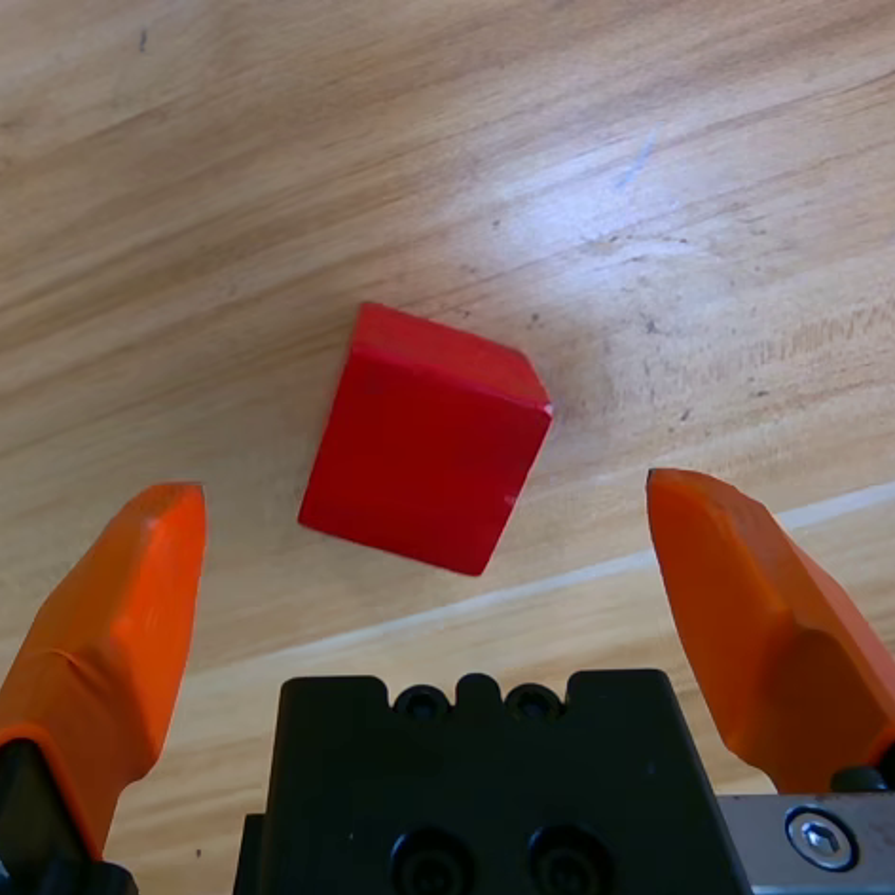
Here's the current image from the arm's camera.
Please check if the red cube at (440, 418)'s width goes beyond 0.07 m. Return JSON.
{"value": false}

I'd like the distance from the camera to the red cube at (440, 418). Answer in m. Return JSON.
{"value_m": 0.139}

